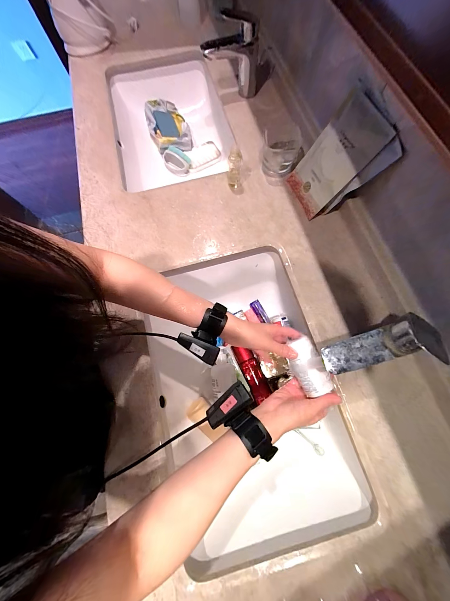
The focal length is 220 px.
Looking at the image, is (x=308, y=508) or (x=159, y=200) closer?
(x=308, y=508)

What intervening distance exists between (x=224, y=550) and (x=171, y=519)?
25.6 centimetres

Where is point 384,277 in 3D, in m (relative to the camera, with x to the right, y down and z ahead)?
(0.318, -0.045, 0.447)

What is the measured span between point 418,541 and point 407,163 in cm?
57.7

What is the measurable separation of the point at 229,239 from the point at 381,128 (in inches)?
12.42

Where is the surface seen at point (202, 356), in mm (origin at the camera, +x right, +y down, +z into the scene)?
(-36, 87, 350)

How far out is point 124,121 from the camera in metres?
0.839

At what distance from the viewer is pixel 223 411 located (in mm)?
314

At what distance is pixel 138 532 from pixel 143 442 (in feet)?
0.557

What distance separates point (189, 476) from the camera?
27.0cm

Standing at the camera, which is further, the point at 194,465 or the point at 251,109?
the point at 251,109

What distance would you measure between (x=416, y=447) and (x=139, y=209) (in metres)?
0.713

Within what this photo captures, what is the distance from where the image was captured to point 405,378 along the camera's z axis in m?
0.397

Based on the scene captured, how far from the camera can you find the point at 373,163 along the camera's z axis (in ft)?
1.300

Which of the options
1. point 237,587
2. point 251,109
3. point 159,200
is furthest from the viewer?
point 251,109

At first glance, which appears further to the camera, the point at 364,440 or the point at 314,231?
the point at 314,231

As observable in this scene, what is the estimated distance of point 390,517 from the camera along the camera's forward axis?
34.4 cm

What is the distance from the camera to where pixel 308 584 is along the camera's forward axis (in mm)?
324

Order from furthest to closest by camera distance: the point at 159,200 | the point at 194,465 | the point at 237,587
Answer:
the point at 159,200, the point at 237,587, the point at 194,465

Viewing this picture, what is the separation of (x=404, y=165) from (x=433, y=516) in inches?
21.59

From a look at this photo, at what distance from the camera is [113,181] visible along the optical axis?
577 mm

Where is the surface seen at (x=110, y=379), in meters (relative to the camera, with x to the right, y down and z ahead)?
(-0.212, 0.145, 0.414)

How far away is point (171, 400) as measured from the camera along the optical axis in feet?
1.579
